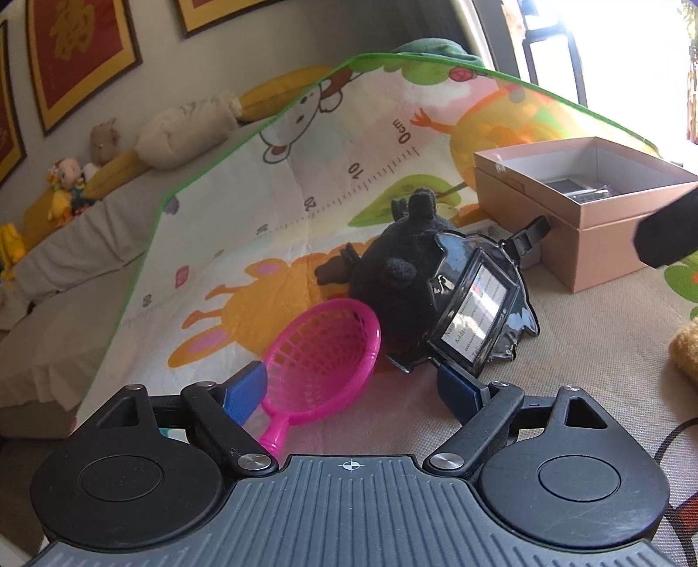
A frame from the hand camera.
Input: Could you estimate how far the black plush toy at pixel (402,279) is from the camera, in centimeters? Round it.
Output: 17 cm.
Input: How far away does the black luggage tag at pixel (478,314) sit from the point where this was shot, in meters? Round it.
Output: 0.17 m.
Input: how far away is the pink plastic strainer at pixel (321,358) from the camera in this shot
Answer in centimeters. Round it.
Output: 20 cm.
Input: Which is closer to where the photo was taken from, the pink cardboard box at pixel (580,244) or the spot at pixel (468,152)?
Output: The pink cardboard box at pixel (580,244).
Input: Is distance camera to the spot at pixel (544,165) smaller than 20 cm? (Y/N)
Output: N.
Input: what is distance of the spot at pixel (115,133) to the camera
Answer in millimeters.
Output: 1048 mm.
